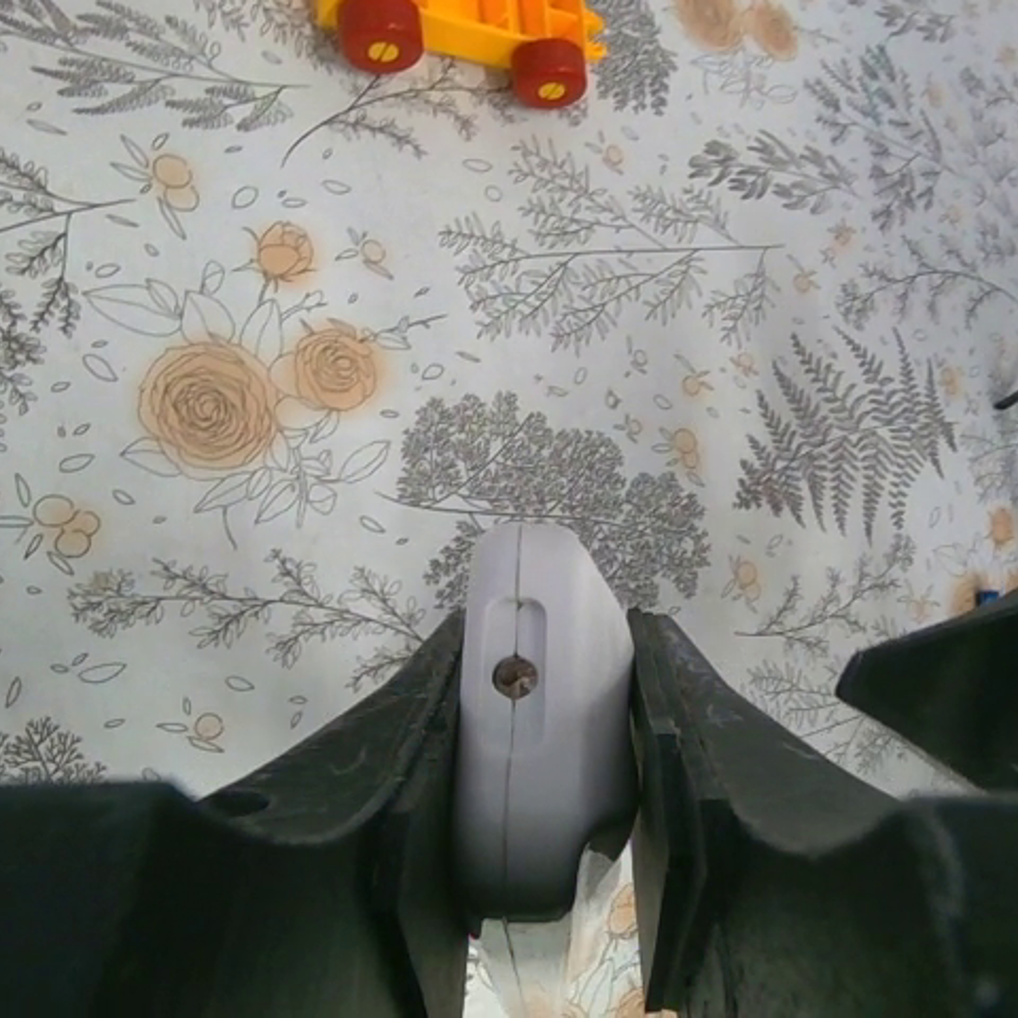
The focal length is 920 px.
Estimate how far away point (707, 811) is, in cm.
7.2
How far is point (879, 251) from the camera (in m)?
0.45
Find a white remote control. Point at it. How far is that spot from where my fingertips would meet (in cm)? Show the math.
Where the fingertips would meet: at (567, 634), depth: about 14.9 cm
White remote control: at (537, 747), depth: about 10.1 cm
Ahead = object depth - fingertip depth = 10.1 - 14.9 = -4.8 cm
Right of the fingertips: about -0.3 cm
Down from the fingertips: about 0.7 cm
Distance = sqrt(ahead^2 + right^2 + down^2) = sqrt((-4.8)^2 + (-0.3)^2 + 0.7^2) = 4.9 cm
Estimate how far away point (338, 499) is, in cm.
28.5
